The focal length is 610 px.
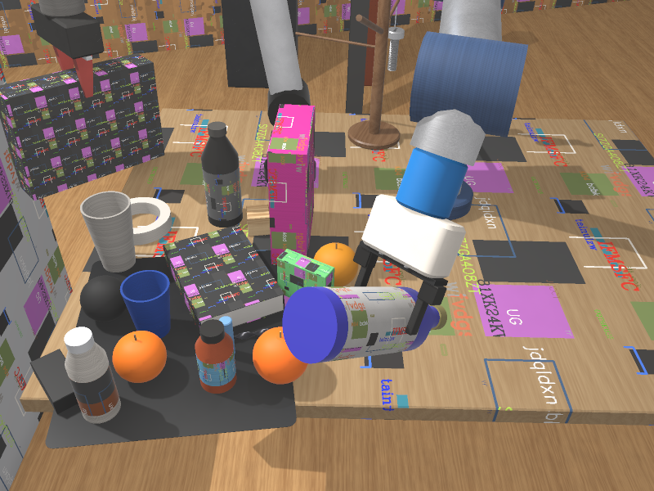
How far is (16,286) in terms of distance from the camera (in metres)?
1.480

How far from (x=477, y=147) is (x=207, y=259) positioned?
514mm

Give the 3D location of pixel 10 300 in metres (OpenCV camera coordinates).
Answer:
(-0.755, 0.132, 1.450)

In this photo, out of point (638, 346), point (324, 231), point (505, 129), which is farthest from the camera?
point (324, 231)

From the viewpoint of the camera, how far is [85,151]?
1.102 metres

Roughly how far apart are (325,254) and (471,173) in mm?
460

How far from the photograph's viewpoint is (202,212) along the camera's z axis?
1.110 meters

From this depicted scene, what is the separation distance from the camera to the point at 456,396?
801 millimetres

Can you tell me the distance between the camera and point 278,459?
1550mm

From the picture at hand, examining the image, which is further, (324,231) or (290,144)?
(324,231)

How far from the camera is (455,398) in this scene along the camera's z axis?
798mm

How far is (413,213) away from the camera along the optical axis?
0.591 m

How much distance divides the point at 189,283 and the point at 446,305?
392mm

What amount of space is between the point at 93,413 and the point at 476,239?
0.672 m

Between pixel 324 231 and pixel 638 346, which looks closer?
pixel 638 346

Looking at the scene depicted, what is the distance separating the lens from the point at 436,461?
5.112 feet

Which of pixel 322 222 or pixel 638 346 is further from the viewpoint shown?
pixel 322 222

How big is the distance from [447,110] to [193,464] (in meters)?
1.268

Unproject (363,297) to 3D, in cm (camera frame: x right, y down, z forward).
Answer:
(3.5, 4.9, 57.8)

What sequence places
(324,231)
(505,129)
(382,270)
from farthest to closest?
1. (324,231)
2. (382,270)
3. (505,129)

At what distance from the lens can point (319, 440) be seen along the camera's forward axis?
5.237 feet

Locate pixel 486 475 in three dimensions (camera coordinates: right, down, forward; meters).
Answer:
(0.402, 0.578, 1.529)

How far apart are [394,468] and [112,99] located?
42.94 inches
